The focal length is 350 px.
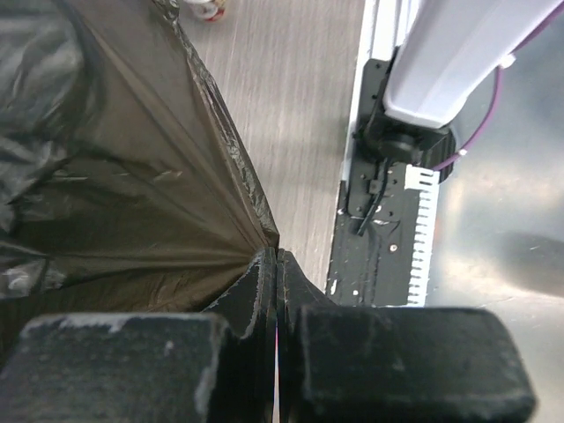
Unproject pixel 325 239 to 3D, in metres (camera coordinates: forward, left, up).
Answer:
(0.424, -0.052, -0.032)

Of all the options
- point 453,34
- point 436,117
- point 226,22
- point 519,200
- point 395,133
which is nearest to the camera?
point 453,34

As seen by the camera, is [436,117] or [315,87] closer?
[436,117]

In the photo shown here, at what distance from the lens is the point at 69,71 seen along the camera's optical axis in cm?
32.6

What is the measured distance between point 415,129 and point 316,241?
0.602 ft

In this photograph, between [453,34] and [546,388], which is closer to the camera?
[453,34]

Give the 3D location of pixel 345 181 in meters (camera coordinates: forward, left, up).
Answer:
(0.428, -0.077, 0.040)

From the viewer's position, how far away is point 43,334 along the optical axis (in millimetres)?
33

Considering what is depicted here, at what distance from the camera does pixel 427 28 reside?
0.19 metres

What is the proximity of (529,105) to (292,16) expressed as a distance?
339 millimetres

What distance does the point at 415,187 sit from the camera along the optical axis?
1.438 ft

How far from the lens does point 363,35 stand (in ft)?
1.44

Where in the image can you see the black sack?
(106, 177)

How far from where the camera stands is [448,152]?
446mm

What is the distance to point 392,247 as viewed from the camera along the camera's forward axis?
430mm

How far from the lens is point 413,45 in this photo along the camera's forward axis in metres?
0.21

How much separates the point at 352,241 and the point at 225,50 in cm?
27.8

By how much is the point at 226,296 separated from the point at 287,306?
0.68 inches
